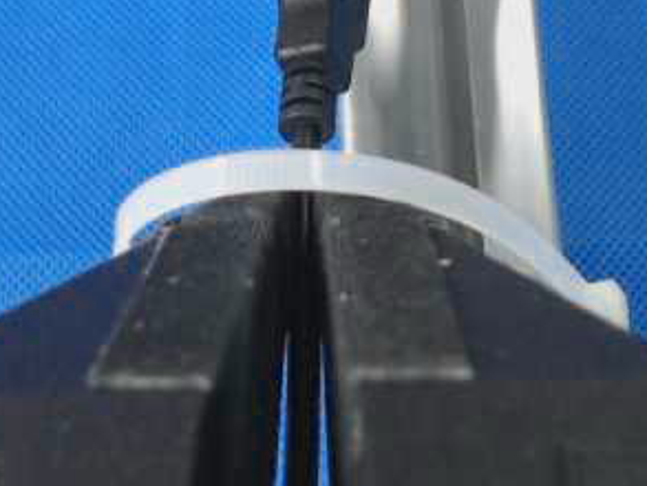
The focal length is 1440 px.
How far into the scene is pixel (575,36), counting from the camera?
Relative to the camera, pixel (575,36) sits at a depth of 24.2 cm.
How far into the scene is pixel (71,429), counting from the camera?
Relative to the camera, pixel (71,429) sits at a depth of 8.2 cm.
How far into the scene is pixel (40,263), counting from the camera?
Relative to the camera, pixel (40,263) sits at a depth of 23.0 cm.
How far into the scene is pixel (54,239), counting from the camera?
Relative to the camera, pixel (54,239) sits at a depth of 23.2 cm.
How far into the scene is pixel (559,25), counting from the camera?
Relative to the camera, pixel (559,25) sits at a depth of 24.3 cm.
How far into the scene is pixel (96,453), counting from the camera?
Relative to the camera, pixel (96,453) sits at a depth of 8.0 cm.
